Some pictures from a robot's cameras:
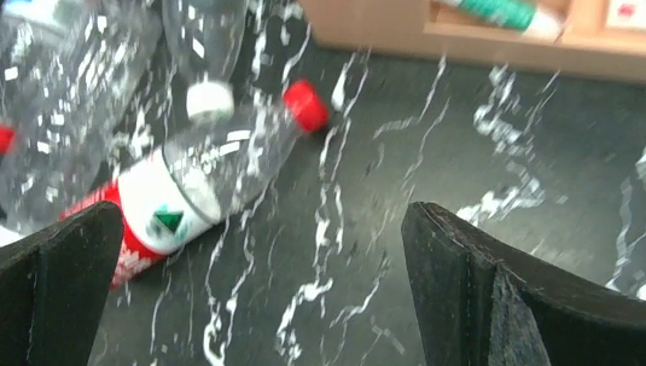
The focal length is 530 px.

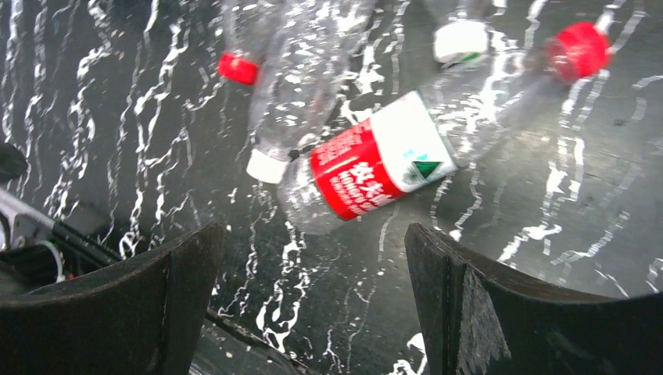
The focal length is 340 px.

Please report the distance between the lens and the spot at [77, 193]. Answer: 43.4 centimeters
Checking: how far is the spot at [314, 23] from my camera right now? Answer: 24.2 centimeters
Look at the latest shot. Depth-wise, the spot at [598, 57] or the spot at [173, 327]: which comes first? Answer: the spot at [173, 327]
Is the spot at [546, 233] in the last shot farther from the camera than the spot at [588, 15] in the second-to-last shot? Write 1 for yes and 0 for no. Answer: 0
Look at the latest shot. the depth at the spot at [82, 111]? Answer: 41.8 centimeters
